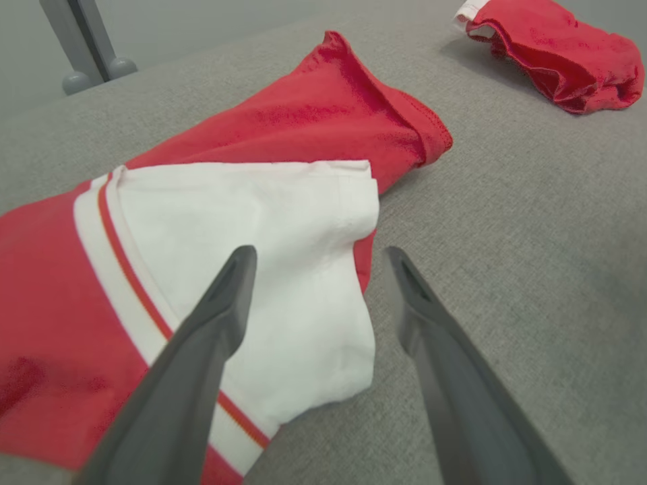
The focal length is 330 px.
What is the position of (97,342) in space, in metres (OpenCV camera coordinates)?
(-0.077, 0.034, 0.111)

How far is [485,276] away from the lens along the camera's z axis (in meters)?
0.170

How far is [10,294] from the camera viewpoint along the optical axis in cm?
10.6

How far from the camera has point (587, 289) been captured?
0.570 ft

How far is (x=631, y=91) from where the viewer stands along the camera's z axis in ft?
0.926

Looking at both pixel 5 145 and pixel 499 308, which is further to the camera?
pixel 5 145

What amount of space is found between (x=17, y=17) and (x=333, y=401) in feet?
1.822

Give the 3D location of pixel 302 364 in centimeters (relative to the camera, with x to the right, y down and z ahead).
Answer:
(-0.8, 4.5, 12.2)

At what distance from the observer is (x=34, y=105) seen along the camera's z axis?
0.438 m

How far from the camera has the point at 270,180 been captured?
151 mm

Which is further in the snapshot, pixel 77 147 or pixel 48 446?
pixel 77 147

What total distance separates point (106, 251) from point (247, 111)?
107mm

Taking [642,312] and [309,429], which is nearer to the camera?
[309,429]

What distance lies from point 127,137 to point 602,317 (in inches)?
11.63

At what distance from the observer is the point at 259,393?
0.114 m

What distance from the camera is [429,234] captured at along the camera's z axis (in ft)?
0.590

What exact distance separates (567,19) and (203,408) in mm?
426

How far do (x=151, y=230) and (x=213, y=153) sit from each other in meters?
0.051

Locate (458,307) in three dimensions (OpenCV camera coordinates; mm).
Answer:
(65, 31, 159)

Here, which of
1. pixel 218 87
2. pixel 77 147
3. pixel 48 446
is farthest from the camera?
pixel 218 87

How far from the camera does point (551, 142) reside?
240mm

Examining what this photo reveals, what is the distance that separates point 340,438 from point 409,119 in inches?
5.92

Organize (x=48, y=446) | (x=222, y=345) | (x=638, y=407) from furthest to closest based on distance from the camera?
(x=638, y=407)
(x=48, y=446)
(x=222, y=345)
